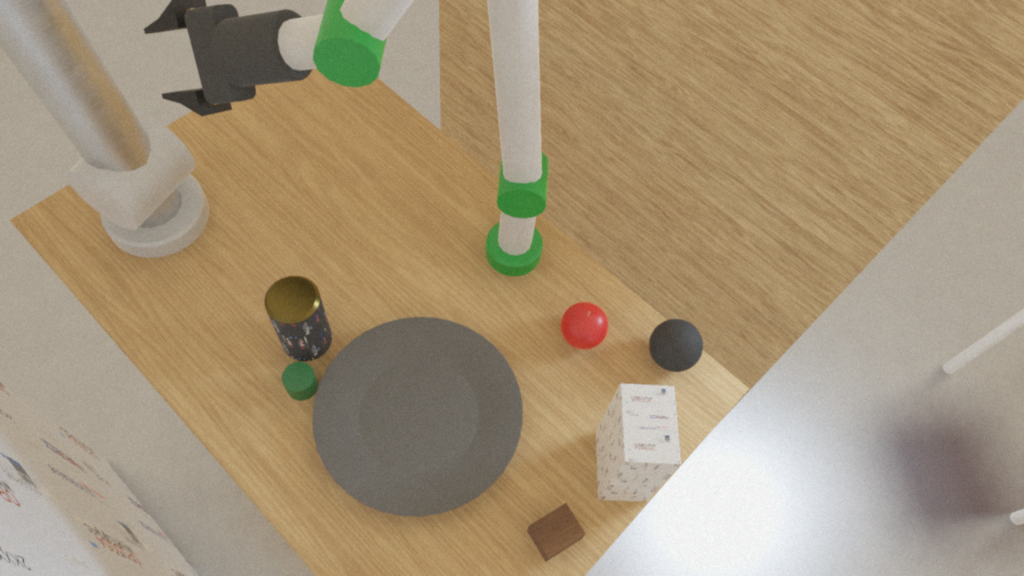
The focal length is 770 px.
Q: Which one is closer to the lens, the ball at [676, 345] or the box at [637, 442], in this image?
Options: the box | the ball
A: the box
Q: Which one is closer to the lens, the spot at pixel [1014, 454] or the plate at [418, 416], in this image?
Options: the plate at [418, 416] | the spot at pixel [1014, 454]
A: the plate at [418, 416]
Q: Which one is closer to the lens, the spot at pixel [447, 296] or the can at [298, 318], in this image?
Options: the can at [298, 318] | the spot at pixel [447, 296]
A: the can at [298, 318]
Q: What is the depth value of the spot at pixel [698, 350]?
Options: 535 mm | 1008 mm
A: 1008 mm
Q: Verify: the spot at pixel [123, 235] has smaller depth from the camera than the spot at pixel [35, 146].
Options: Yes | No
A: Yes
